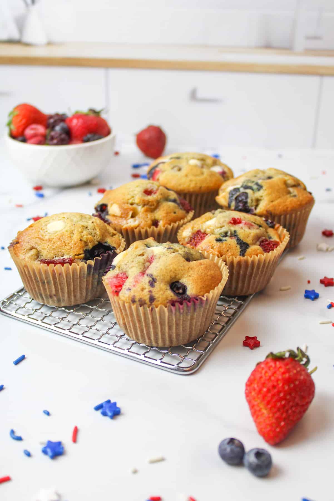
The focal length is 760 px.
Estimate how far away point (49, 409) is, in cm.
42.7
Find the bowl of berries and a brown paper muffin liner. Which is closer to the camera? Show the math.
Bowl of berries: at (58, 145), depth ≈ 70.1 cm
Brown paper muffin liner: at (168, 316), depth ≈ 45.7 cm
Comparison: 45.7 < 70.1
Closer: brown paper muffin liner
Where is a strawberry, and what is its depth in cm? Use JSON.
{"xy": [280, 393], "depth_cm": 39.8}
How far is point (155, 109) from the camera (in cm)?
98.4
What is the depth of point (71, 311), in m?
0.51
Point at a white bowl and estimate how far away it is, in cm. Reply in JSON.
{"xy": [61, 161], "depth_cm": 70.4}
